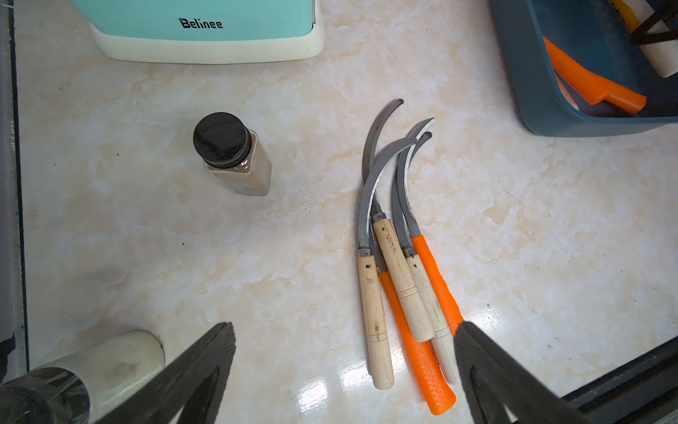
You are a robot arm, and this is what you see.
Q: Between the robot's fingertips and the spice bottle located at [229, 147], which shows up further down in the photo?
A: The robot's fingertips are further down in the photo.
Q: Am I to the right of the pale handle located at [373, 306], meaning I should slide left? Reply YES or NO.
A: NO
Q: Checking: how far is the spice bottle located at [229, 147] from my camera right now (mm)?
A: From where the picture was taken, the spice bottle located at [229, 147] is about 192 mm away.
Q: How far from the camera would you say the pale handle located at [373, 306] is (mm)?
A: Looking through the camera, the pale handle located at [373, 306] is about 257 mm away.
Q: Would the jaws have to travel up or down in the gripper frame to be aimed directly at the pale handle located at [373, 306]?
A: In the gripper frame, the vertical direction toward the pale handle located at [373, 306] is down.
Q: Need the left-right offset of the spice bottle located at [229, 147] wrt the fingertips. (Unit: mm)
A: The horizontal offset in the image from the tool tip to the spice bottle located at [229, 147] is 91 mm to the left.
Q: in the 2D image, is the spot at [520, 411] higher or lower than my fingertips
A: In the 2D image, the spot at [520, 411] appears lower than the fingertips.
